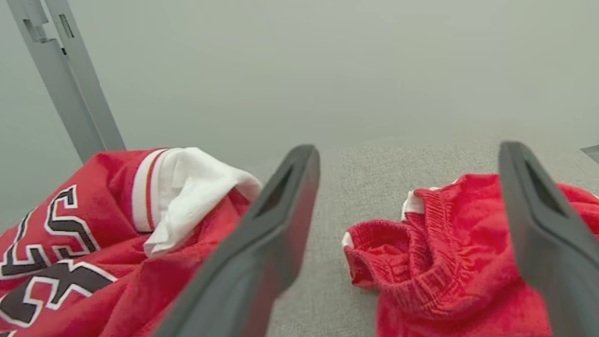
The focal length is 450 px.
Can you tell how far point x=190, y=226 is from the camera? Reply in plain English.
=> About 11.5 in from the camera.
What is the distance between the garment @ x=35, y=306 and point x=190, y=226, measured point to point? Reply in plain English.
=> approx 3.9 in
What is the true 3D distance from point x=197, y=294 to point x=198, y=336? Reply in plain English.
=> I'd say 0.3 in.
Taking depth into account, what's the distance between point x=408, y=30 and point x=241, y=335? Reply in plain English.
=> Somewhere around 29.3 in.
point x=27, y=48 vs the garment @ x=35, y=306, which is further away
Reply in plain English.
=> It would be point x=27, y=48.
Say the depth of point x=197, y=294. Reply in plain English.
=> It's about 3.0 in away.
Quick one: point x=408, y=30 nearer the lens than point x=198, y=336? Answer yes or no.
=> No
